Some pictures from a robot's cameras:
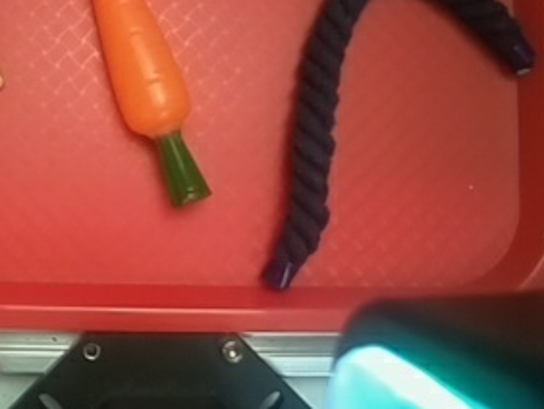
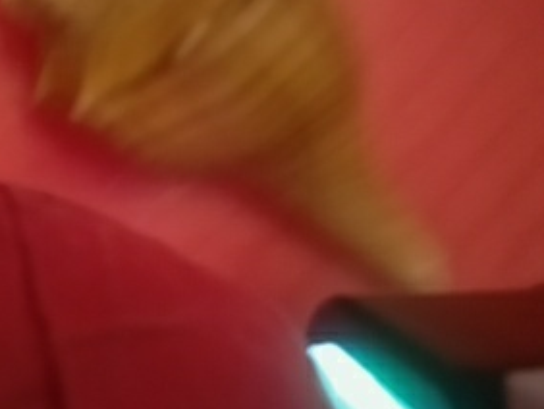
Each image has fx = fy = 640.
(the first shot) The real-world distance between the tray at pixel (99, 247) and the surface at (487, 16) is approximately 0.211 metres.
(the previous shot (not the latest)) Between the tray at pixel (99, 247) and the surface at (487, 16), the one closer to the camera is the tray at pixel (99, 247).
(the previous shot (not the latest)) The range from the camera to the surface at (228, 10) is 0.295 metres.
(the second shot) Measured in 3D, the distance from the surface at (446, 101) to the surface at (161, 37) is 0.051 metres.
